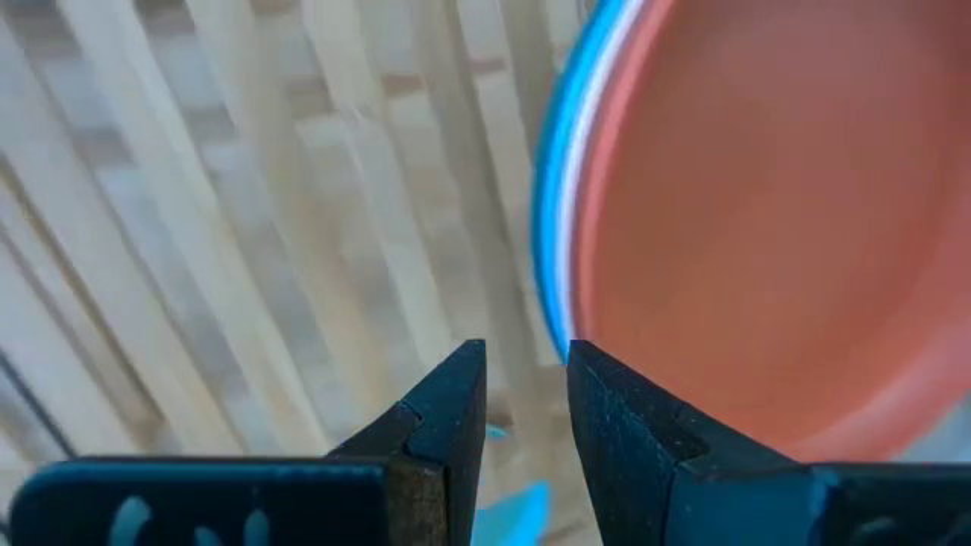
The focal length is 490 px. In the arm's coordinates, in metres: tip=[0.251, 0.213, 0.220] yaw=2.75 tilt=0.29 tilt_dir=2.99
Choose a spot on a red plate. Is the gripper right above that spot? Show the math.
Red plate: at (759, 213)
Where the gripper would land: (415, 221)
Offset right in the picture ≈ 0.099 m
Offset up in the picture ≈ 0.024 m
Picture right, in the arm's axes = (cos(yaw), sin(yaw)) = (cos(2.75), sin(2.75)) = (-0.924, 0.382)
Picture up, in the arm's axes = (-sin(yaw), cos(yaw)) = (-0.382, -0.924)
Move = offset right × picture right + offset up × picture up = 0.099 × (-0.924, 0.382) + 0.024 × (-0.382, -0.924) = (-0.101, 0.016) m
Target = tip + move = (0.251, 0.213) + (-0.101, 0.016) = (0.150, 0.229) m
Length of the move = √((-0.101)² + 0.016²) = 0.102 m
Lined up (within 0.02 m)? 0.102 ≥ 0.02, so no
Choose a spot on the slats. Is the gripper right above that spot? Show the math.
Slats: at (228, 228)
Where the gripper would land: (415, 221)
Offset right in the picture ≈ -0.101 m
Offset up in the picture ≈ 0.001 m
Picture right, in the arm's axes = (cos(yaw), sin(yaw)) = (cos(2.75), sin(2.75)) = (-0.924, 0.382)
Picture up, in the arm's axes = (-sin(yaw), cos(yaw)) = (-0.382, -0.924)
Move = offset right × picture right + offset up × picture up = -0.101 × (-0.924, 0.382) + 0.001 × (-0.382, -0.924) = (0.093, -0.040) m
Target = tip + move = (0.251, 0.213) + (0.093, -0.040) = (0.344, 0.173) m
Length of the move = √(0.093² + (-0.040)²) = 0.101 m
Lined up (within 0.02 m)? 0.101 ≥ 0.02, so no
